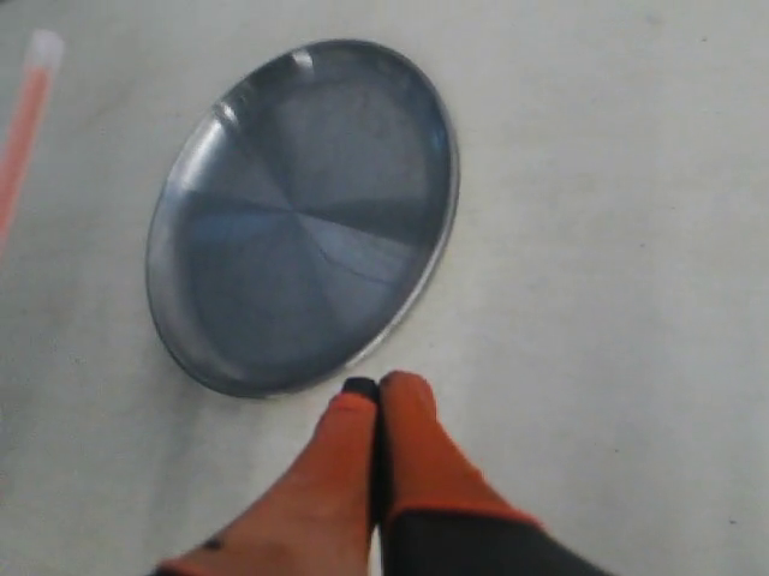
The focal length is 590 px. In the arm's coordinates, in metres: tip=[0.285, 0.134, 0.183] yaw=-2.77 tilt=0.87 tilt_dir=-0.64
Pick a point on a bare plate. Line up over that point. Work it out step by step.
Bare plate: at (299, 217)
Going straight down, the gripper lands at: (598, 457)
Error right in the picture ≈ -0.190 m
Error up in the picture ≈ 0.166 m
Picture right, in the arm's axes = (cos(yaw), sin(yaw)) = (cos(-2.77), sin(-2.77)) = (-0.932, -0.363)
Picture up, in the arm's axes = (-sin(yaw), cos(yaw)) = (0.363, -0.932)
Move = error right × picture right + error up × picture up = -0.190 × (-0.932, -0.363) + 0.166 × (0.363, -0.932) = (0.237, -0.086) m
Target = tip + move = (0.285, 0.134) + (0.237, -0.086) = (0.522, 0.048) m
Length of the move = √(0.237² + (-0.086)²) = 0.252 m
Already lined up (within 0.02 m)? 0.252 ≥ 0.02, so no
